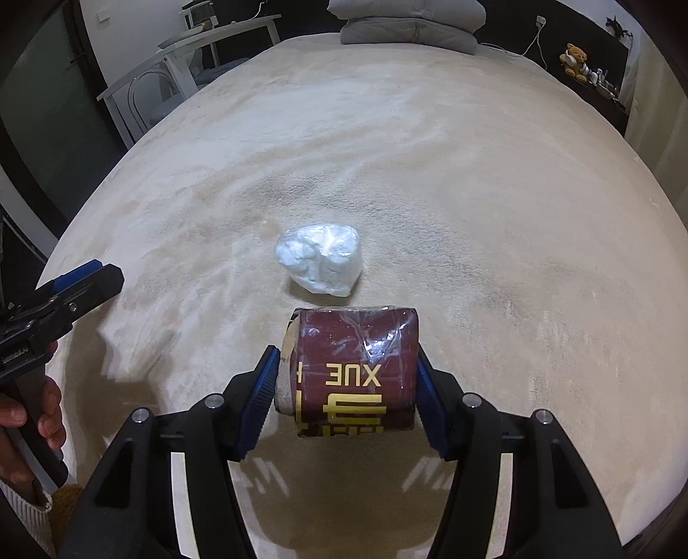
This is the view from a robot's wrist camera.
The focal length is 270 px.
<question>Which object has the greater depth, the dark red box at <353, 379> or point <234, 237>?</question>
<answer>Point <234, 237></answer>
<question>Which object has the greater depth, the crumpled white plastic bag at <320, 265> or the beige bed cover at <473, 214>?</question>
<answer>The beige bed cover</answer>
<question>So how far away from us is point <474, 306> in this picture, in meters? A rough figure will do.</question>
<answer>0.17 m</answer>
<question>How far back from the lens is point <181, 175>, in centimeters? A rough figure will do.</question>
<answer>29 cm</answer>
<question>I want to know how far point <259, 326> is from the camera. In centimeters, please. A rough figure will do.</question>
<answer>18 cm</answer>
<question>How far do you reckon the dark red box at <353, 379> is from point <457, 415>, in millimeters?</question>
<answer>42 mm</answer>
